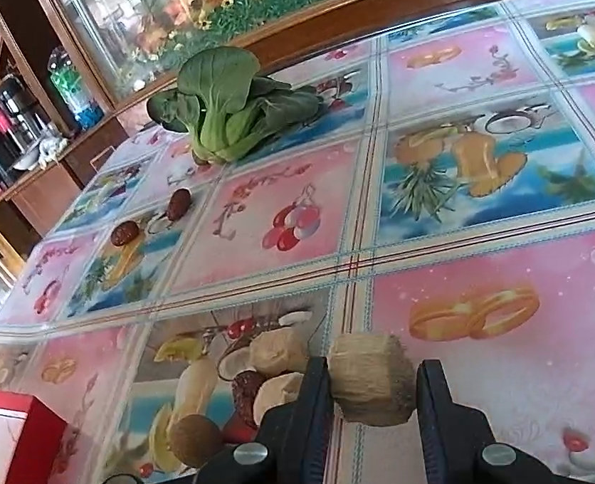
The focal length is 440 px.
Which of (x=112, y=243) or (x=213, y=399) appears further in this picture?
(x=112, y=243)

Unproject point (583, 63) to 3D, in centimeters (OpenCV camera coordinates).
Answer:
(21.7, -14.5, 27.0)

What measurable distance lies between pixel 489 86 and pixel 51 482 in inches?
16.12

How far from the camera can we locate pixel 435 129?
286 mm

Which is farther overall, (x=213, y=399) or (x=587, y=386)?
(x=213, y=399)

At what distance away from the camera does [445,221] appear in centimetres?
21.3

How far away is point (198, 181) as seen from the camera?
40.7 cm

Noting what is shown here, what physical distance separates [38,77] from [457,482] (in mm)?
1736

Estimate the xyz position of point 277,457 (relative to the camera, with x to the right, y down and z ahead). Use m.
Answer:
(-0.005, 0.042, 0.080)

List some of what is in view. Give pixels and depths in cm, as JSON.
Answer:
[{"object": "brown round fruit", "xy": [195, 438], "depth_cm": 16.4}]

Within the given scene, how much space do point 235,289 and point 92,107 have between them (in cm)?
141.0

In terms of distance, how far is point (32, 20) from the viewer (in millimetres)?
1287

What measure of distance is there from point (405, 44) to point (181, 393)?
38.6 cm

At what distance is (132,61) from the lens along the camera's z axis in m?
1.33

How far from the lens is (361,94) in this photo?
0.39 meters

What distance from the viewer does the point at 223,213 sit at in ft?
1.09

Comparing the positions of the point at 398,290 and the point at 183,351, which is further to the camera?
the point at 183,351

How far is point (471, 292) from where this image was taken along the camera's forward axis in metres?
0.17
